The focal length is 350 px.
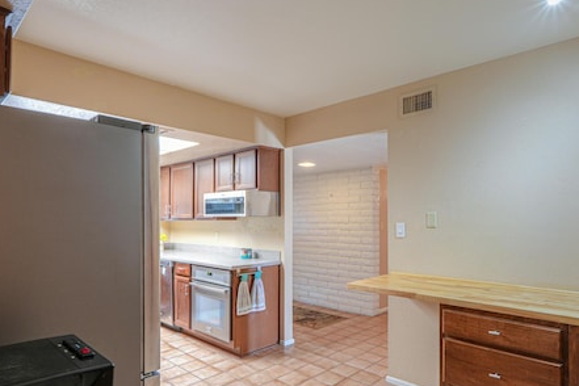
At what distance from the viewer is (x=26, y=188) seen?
100 cm

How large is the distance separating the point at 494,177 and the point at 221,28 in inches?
80.1

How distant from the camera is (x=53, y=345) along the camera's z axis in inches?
34.1

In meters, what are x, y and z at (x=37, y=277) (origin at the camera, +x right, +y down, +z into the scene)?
(-0.70, 0.24, 0.99)

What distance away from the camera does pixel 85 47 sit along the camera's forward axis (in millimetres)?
2397

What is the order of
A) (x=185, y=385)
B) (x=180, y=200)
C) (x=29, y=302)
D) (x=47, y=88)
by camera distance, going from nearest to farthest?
(x=29, y=302) → (x=47, y=88) → (x=185, y=385) → (x=180, y=200)

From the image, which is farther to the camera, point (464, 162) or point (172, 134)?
point (172, 134)

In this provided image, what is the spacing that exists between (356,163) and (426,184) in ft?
7.36

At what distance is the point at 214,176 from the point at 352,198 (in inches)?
84.2

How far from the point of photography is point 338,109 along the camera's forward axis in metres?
3.42

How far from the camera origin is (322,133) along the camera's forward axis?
3.54m

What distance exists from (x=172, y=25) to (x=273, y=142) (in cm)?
184

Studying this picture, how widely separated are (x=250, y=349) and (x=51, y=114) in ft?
9.84

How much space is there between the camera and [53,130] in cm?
105

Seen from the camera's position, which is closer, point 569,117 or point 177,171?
point 569,117

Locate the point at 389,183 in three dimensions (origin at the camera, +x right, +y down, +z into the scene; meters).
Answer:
(0.86, -0.08, 2.93)

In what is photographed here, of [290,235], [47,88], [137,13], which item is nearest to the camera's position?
[137,13]

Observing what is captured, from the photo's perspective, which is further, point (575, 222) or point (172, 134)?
point (172, 134)

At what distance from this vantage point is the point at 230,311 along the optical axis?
342 centimetres

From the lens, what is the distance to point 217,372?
10.1ft

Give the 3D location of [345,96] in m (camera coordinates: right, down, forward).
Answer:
(0.53, -0.87, 3.24)

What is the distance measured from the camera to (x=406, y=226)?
2.81 m

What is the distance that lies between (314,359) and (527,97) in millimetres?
2833
